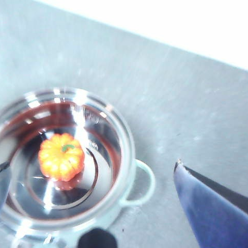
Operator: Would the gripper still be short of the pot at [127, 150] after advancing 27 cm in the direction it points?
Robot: no
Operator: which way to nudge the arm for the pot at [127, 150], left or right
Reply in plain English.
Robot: right
